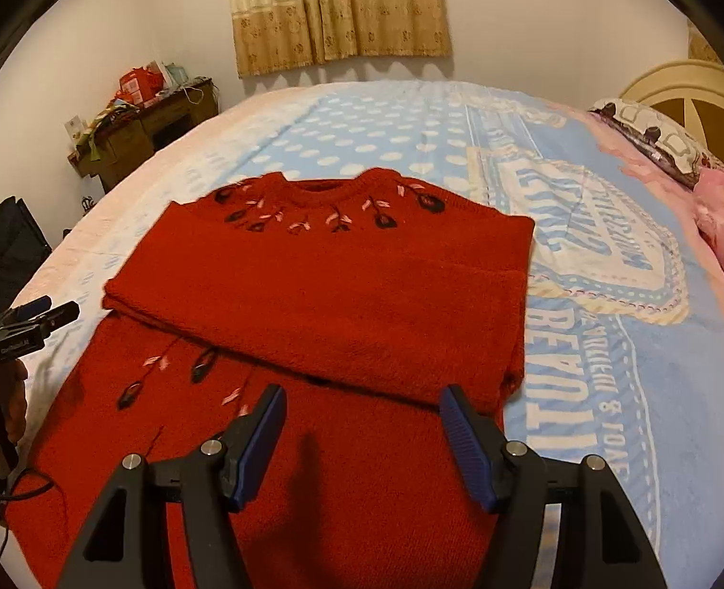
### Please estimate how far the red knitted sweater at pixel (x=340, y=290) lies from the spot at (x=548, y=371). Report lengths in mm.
141 mm.

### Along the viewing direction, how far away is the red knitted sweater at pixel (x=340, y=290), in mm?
187 mm.

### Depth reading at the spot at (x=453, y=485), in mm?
104 mm.

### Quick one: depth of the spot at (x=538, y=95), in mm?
1351 mm.

